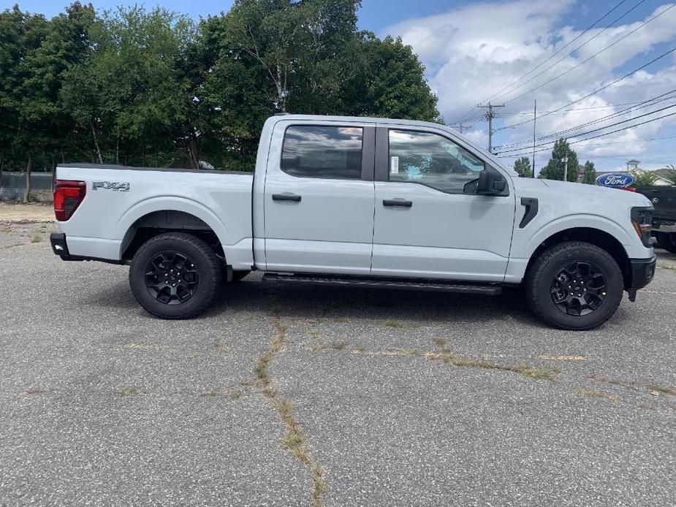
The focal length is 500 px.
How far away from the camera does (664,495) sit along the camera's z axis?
7.80 ft

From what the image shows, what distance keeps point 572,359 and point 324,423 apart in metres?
2.33

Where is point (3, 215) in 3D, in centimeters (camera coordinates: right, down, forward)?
(-1219, -137, 1808)

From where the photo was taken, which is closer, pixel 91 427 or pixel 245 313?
pixel 91 427

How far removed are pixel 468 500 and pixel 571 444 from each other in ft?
2.87

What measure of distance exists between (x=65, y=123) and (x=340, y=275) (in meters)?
25.0

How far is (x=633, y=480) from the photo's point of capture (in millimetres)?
2504

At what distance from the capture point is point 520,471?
255 cm

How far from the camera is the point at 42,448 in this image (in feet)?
8.73

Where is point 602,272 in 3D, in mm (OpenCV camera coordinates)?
(2497, 176, 4688)

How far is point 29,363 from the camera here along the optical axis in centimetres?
379

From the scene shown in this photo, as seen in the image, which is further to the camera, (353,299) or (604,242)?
(353,299)

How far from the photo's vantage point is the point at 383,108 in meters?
27.3

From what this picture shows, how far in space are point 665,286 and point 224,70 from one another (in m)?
20.0

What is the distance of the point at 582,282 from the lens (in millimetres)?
4777

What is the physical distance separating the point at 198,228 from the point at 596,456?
3800 mm

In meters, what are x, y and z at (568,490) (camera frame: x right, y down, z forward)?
(1.12, 1.15, 2.41)

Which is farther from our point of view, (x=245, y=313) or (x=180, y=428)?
(x=245, y=313)

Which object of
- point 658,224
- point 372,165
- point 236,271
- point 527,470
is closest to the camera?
point 527,470

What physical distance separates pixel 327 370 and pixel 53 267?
5749 millimetres

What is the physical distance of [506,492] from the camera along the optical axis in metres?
2.39

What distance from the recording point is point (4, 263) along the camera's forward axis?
7.90m

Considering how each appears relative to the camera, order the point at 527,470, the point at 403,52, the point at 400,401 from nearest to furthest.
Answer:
the point at 527,470 → the point at 400,401 → the point at 403,52
